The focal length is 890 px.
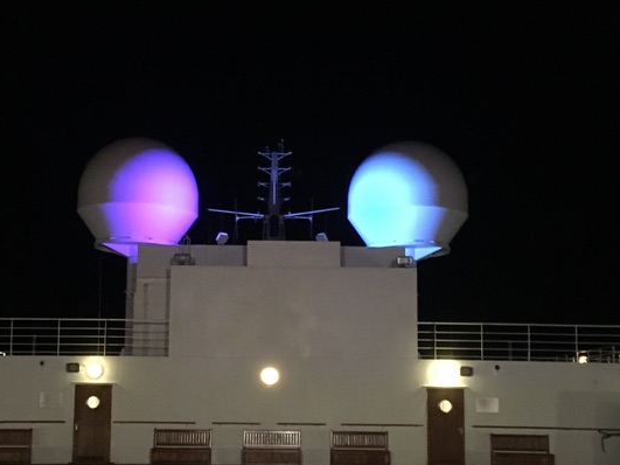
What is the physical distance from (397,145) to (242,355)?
808 centimetres

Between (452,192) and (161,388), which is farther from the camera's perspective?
(452,192)

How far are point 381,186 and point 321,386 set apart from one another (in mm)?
6532

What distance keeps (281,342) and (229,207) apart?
1942cm

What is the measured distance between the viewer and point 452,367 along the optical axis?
2160 centimetres

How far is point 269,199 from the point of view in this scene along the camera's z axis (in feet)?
88.7

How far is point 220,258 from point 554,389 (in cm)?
904

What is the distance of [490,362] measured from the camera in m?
21.7

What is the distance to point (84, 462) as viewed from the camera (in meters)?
20.9

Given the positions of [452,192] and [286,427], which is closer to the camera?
[286,427]

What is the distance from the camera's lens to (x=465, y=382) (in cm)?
2162

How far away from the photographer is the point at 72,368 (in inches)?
833

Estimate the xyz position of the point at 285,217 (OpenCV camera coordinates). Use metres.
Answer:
(-0.75, -0.43, 26.69)

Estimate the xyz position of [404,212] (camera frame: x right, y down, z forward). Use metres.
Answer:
(2.63, -0.56, 25.05)

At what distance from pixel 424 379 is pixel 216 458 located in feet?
17.6

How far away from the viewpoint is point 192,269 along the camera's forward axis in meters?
22.0

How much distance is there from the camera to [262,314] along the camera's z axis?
2191 centimetres

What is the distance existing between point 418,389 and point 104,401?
7.64m

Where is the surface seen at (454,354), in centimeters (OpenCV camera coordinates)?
(414, 351, 2550)

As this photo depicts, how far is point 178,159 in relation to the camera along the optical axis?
83.9 feet
